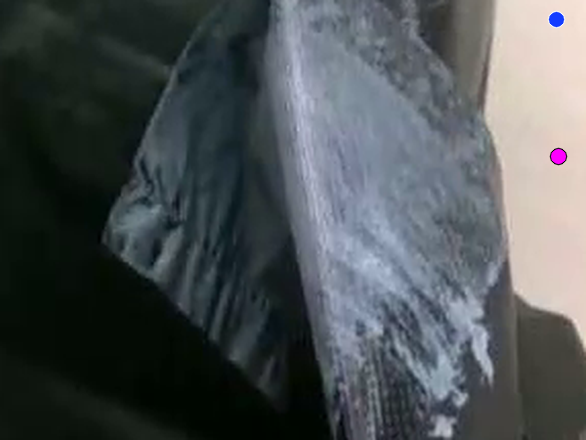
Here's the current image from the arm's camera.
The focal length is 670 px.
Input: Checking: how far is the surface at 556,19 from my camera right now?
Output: 23.6 centimetres
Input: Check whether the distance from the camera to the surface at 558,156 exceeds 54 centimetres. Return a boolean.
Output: false
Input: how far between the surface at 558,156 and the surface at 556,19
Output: 3.7 centimetres
